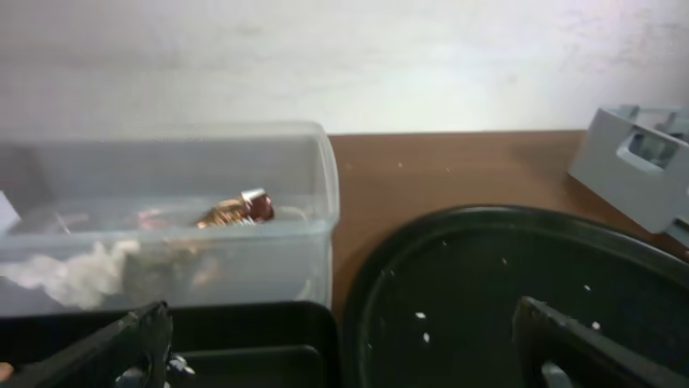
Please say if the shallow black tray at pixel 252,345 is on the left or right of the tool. Left
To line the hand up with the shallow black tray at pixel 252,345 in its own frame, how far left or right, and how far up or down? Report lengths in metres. Left 0.069 m, down 0.144 m
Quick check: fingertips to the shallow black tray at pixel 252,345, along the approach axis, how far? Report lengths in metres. 0.114 m
